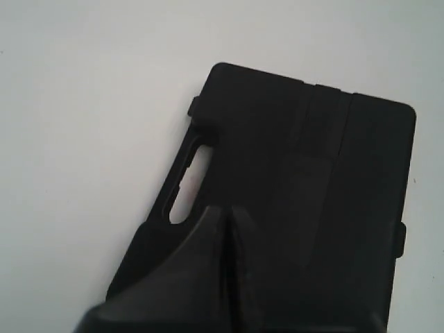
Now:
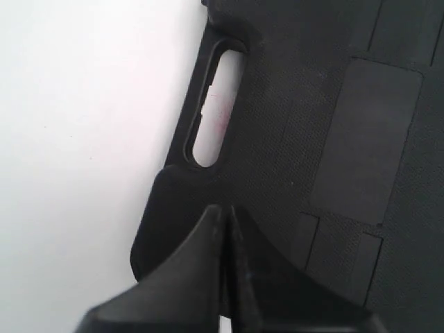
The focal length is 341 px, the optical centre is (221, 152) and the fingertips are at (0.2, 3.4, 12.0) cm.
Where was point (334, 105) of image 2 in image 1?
[274, 179]
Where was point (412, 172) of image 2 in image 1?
[328, 228]
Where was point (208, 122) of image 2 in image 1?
[183, 195]
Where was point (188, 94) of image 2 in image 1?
[171, 169]
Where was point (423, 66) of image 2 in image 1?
[333, 156]
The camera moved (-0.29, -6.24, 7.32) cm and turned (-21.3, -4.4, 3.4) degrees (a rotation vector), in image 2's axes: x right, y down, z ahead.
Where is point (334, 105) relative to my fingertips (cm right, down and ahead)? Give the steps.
Match in image 1: (274, 179)
Lens distortion: small
Without the rotation = (274, 179) rotated by (21.3, 4.4, -3.4) degrees = (302, 44)
Parallax in y = 44 - 105 = -61 px
Pixels from centre = 44 - 152 = -108 px
Depth = (focal length · move down - pixels from centre · move ahead) / parallax = (341 · (-6.24) - (-108) · 7.32) / (-61) = (-2127.84 - (-790.56)) / (-61) = -1337.28 / (-61) = 21.9 cm
Right of the camera = (x - centre x) · depth / focal length = (334 - 221) · 21.9 / 341 = 7.3 cm
Down from the camera = (y - centre y) · depth / focal length = (105 - 152) · 21.9 / 341 = -3.0 cm
From the fingertips = (right, down, depth) - fingertips = (7.3, -3.0, 21.9) - (0.2, 3.4, 12.0) = (7.1, -6.4, 9.9) cm
Between the fingers? no
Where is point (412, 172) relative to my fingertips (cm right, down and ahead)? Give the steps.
Match in image 1: (328, 228)
Lens distortion: small
Without the rotation = (328, 228) rotated by (21.3, 4.4, -3.4) degrees = (357, 92)
Parallax in y = 92 - 172 = -80 px
Pixels from centre = 92 - 152 = -60 px
Depth = (focal length · move down - pixels from centre · move ahead) / parallax = (341 · (-6.24) - (-60) · 7.32) / (-80) = (-2127.84 - (-439.2)) / (-80) = -1688.64 / (-80) = 21.1 cm
Right of the camera = (x - centre x) · depth / focal length = (412 - 221) · 21.1 / 341 = 11.8 cm
Down from the camera = (y - centre y) · depth / focal length = (172 - 152) · 21.1 / 341 = 1.2 cm
From the fingertips = (right, down, depth) - fingertips = (11.8, 1.2, 21.1) - (0.2, 3.4, 12.0) = (11.6, -2.2, 9.1) cm
Between the fingers? no
